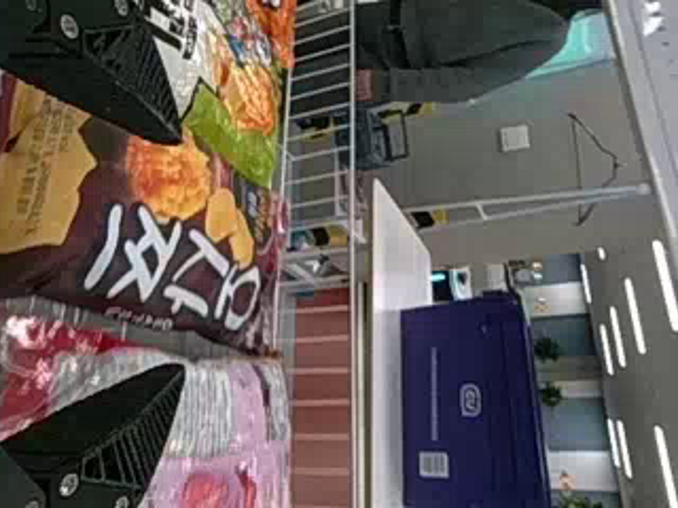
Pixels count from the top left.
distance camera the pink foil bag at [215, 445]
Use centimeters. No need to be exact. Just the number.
27

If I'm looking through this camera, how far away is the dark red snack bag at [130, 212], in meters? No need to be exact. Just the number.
0.25

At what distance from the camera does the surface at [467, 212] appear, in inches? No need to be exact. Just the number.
85

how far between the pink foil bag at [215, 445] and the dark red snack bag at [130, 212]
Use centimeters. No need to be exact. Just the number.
14

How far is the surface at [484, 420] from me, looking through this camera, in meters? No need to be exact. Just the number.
1.07

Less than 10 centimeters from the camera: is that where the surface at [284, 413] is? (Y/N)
N

